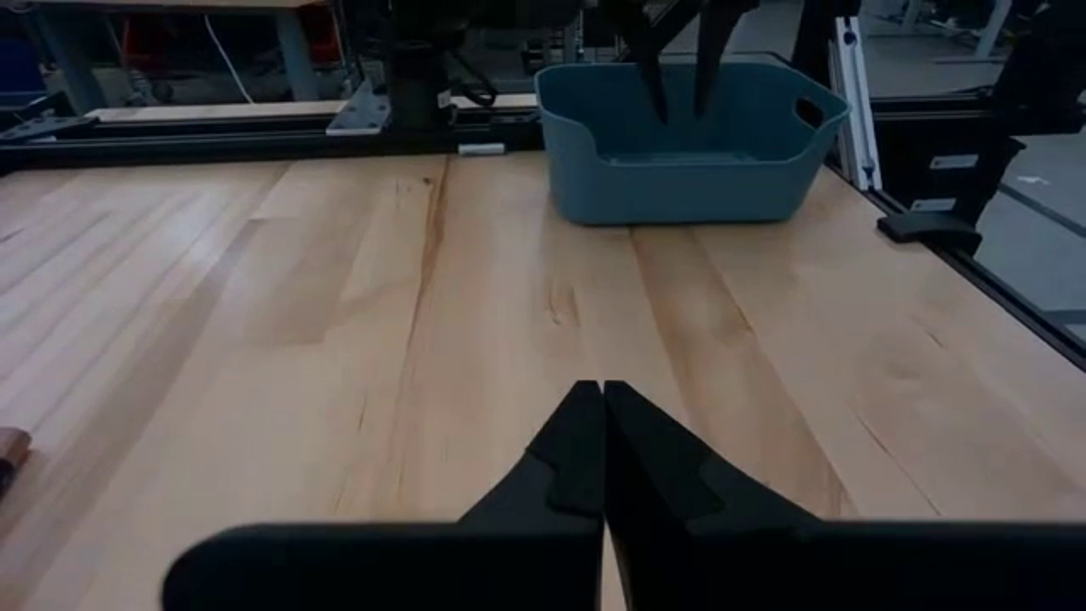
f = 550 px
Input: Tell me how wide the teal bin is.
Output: 19 cm
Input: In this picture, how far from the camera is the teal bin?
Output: 36 cm
